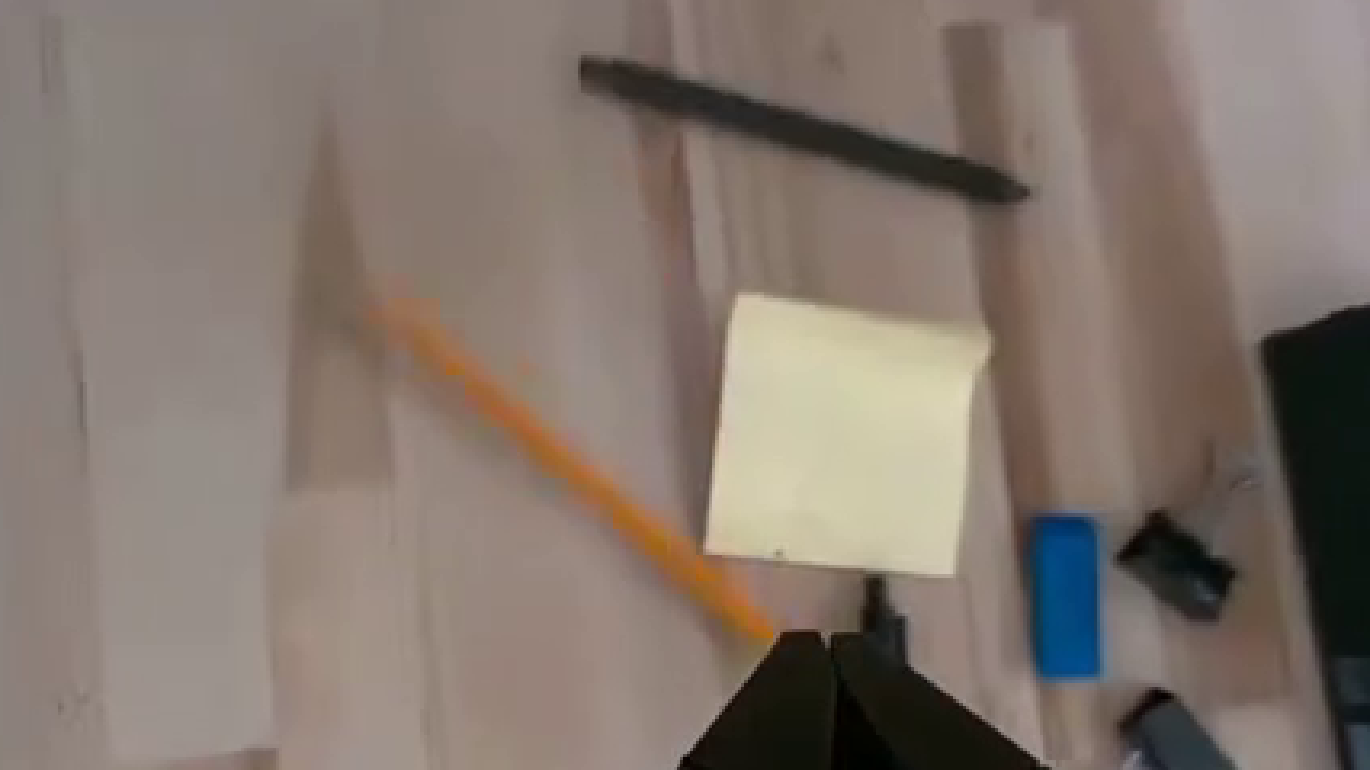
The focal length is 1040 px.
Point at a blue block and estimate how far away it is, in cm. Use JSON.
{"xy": [1060, 534], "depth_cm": 31.8}
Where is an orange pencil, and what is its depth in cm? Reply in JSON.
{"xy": [704, 582], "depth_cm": 30.5}
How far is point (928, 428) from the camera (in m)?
0.314
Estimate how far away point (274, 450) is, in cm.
28.9
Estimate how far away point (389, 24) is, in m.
0.308
